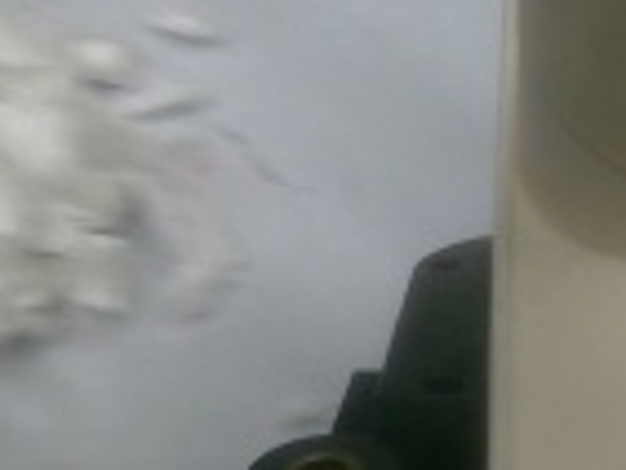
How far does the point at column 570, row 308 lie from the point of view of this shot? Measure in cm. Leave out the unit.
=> 8.4
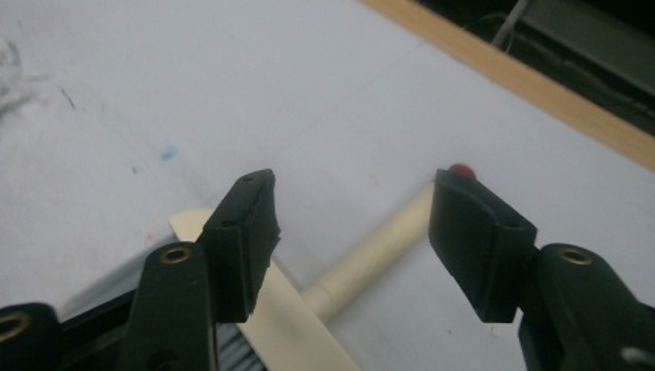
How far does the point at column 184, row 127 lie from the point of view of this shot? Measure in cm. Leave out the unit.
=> 23.4
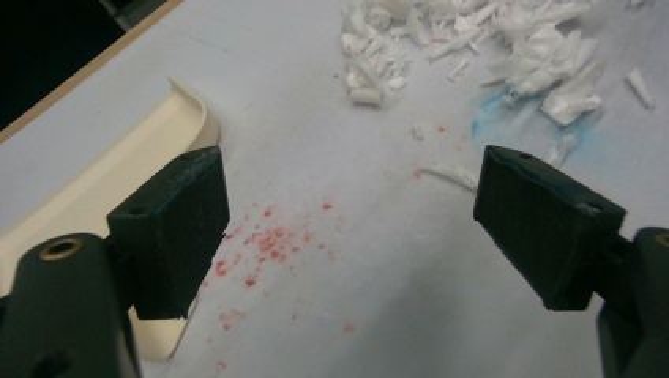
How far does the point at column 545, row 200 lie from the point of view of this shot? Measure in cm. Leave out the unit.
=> 8.0
